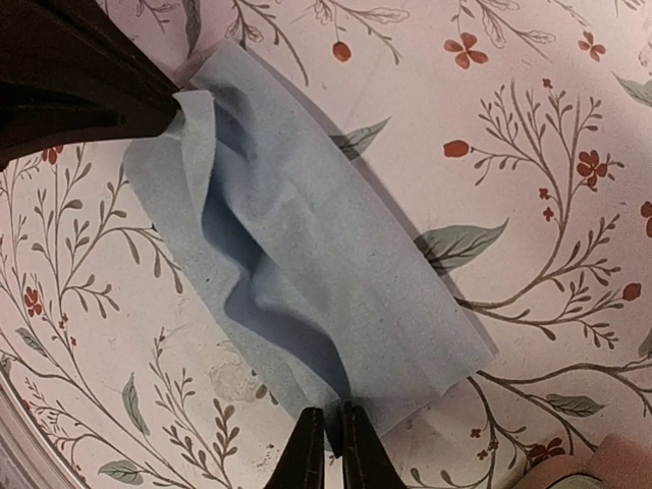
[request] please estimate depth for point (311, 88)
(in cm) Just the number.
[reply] 10.6
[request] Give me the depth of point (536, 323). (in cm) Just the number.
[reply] 9.6
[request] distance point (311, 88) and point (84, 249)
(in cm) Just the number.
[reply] 11.1
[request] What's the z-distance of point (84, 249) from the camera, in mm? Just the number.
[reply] 121
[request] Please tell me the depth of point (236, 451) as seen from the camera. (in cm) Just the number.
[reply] 11.1
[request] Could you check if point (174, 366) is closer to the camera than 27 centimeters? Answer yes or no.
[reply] yes
